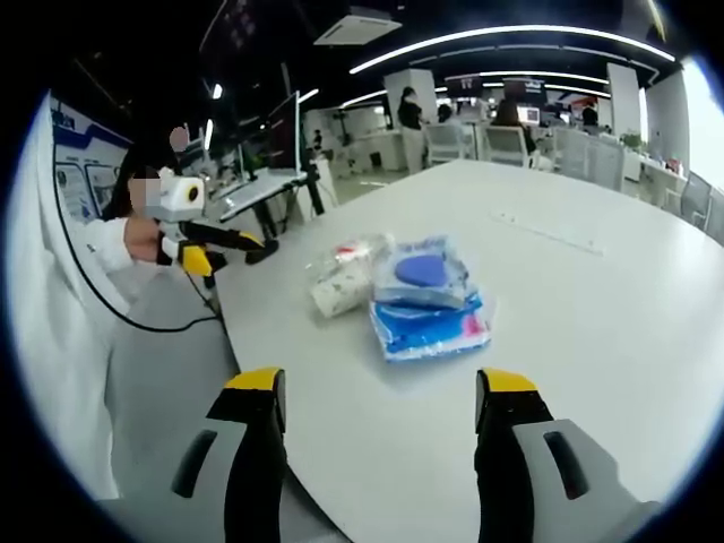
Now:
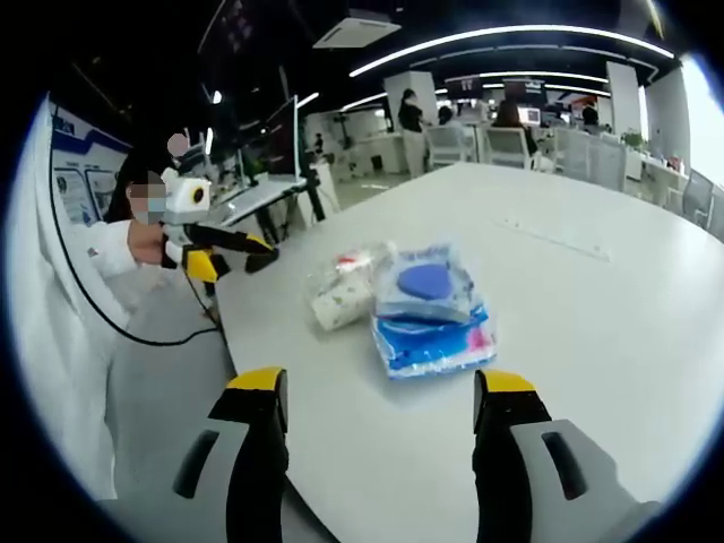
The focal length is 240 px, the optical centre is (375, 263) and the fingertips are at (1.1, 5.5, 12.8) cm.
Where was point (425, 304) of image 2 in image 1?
[422, 290]
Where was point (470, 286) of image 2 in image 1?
[465, 276]
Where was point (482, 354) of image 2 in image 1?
[477, 340]
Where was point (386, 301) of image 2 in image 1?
[384, 287]
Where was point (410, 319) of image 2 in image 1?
[407, 305]
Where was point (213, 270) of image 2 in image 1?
[208, 266]
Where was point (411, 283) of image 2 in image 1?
[408, 272]
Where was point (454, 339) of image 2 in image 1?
[449, 325]
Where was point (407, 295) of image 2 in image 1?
[405, 283]
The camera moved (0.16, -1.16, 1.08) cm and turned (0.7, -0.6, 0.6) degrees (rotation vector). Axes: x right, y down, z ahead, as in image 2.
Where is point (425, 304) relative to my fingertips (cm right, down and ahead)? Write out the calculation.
Same point in image 1: (422, 290)
Lens distortion: too large to triangulate
Depth by eye ≈ 25.2 cm
Right of the camera ≈ 5.4 cm
Down from the camera ≈ 4.5 cm
From the fingertips = (right, down, depth) - fingertips = (5.4, 4.5, 25.2) - (1.1, 5.5, 12.8) = (4.3, -1.0, 12.4) cm
Would closing now pinch that exact spot? no
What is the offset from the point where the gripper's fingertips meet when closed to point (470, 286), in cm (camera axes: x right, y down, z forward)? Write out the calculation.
Same point in image 1: (465, 276)
Lens distortion: small
Corrected for the turn = (465, 276) rotated by (-0.7, 0.6, -0.6) degrees = (468, 278)
Shift in y = 278 - 286 = -8 px, too small to triangulate
Depth by eye ≈ 31.0 cm
Right of the camera ≈ 13.0 cm
Down from the camera ≈ 3.2 cm
From the fingertips = (right, down, depth) - fingertips = (13.0, 3.2, 31.0) - (1.1, 5.5, 12.8) = (11.9, -2.3, 18.2) cm
Would closing now pinch that exact spot? no
